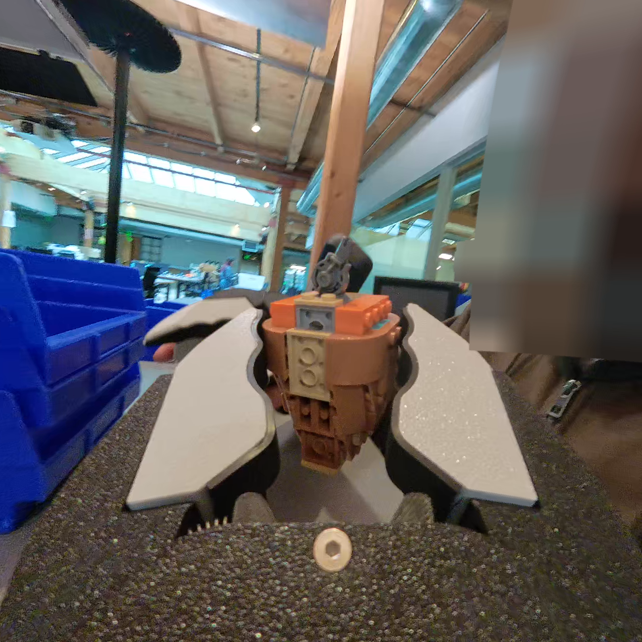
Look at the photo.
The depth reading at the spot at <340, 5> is 97.8 inches.
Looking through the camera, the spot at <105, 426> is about 12.0 inches away.
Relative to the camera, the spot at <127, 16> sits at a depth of 49.4 inches.
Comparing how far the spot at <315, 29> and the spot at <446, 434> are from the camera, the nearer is the spot at <446, 434>.
